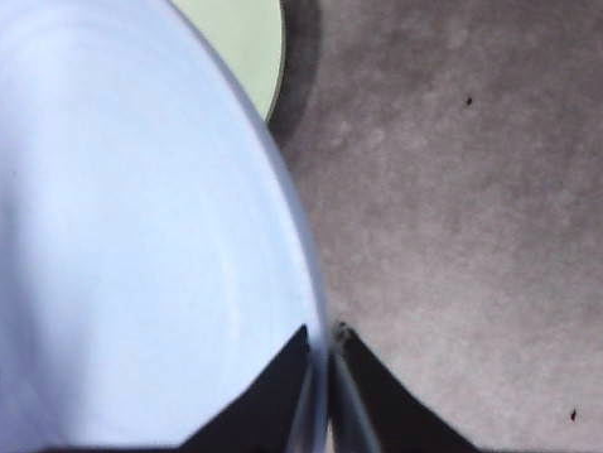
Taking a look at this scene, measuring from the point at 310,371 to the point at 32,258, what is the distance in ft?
0.474

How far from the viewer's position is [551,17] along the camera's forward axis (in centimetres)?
27.8

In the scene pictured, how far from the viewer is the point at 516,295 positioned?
0.290m

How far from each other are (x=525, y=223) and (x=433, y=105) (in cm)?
8.2

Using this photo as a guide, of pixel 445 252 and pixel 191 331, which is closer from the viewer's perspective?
pixel 191 331

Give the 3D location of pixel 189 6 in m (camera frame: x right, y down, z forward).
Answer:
(-0.079, -0.157, 0.413)

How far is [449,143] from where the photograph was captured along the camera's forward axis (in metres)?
0.308

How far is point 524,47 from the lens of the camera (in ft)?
0.937

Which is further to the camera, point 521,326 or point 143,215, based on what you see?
point 521,326

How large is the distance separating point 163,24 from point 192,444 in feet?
0.262

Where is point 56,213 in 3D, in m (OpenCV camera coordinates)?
(-0.084, -0.004, 0.201)

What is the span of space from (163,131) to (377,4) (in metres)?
0.213

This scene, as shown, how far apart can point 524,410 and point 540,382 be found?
1.8cm

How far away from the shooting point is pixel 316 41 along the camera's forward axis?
355mm

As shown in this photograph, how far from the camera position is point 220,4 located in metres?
0.396

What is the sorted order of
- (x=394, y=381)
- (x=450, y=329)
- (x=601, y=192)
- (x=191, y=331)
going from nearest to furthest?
(x=394, y=381) < (x=191, y=331) < (x=601, y=192) < (x=450, y=329)

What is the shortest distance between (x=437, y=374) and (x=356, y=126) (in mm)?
151

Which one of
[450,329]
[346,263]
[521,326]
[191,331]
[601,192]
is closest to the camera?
[191,331]

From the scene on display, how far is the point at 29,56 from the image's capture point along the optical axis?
18.1 cm

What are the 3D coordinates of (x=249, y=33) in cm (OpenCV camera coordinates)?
(-3.4, -12.7, 37.9)

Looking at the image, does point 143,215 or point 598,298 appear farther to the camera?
point 598,298

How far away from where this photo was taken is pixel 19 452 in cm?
21.7

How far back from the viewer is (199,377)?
0.178 metres
